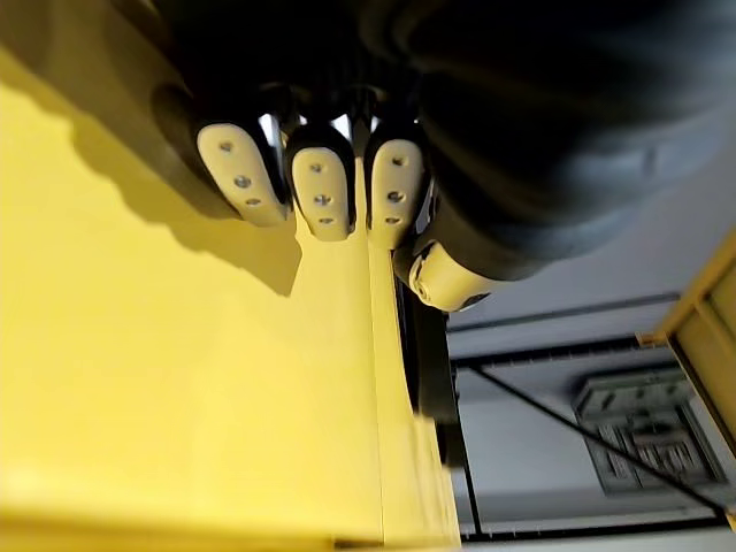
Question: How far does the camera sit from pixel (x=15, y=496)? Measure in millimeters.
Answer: 43 mm

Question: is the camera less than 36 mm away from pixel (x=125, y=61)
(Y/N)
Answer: N

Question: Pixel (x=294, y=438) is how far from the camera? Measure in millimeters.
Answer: 118 mm

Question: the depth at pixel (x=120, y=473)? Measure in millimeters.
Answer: 62 mm

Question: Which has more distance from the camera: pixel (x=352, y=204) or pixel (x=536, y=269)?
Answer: pixel (x=352, y=204)

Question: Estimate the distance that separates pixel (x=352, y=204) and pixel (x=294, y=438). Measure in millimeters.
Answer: 81 mm

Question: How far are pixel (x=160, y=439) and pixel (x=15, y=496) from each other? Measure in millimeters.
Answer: 26 mm

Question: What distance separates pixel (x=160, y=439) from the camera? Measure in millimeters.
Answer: 69 mm

